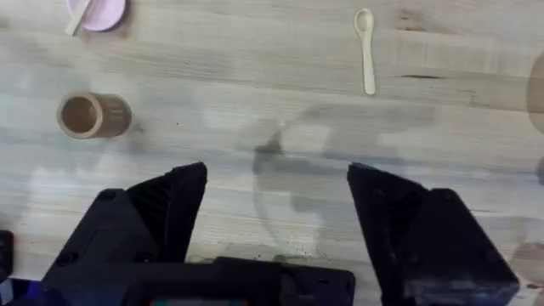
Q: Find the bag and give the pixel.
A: not visible
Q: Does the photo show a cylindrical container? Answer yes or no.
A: yes
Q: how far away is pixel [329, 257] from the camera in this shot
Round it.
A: 44 centimetres
